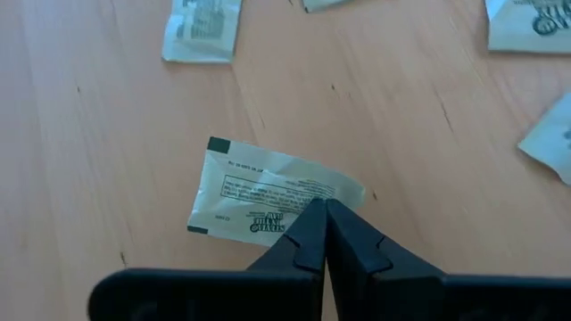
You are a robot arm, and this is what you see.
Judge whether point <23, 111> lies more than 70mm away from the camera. yes
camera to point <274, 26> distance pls 12.8cm
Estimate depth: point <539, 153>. 10.6cm
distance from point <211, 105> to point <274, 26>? 4.5cm
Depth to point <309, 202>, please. 10.6cm
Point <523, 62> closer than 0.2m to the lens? yes
